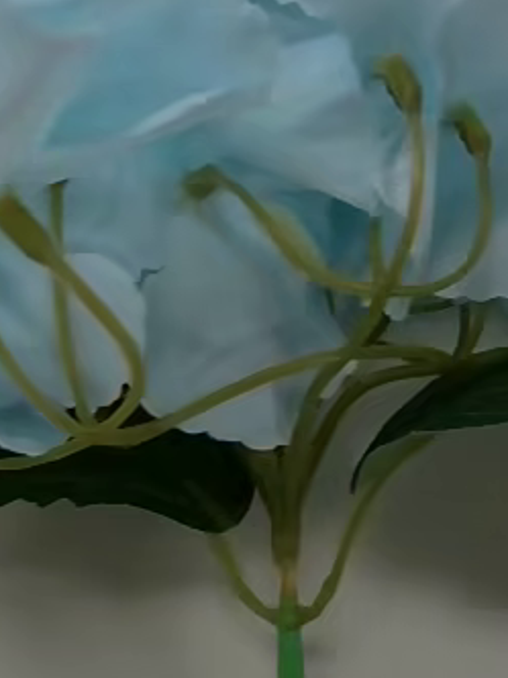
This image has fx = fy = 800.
What is the distance between the camera and the spot at pixel 458,60?
4.3 inches

The spot at pixel 60,640 further away than the spot at pixel 37,380? Reply YES or NO.
YES

depth from camera for the spot at pixel 192,509
4.9 inches

I'm wondering how far the spot at pixel 421,1 is from the spot at pixel 231,523.
3.2 inches

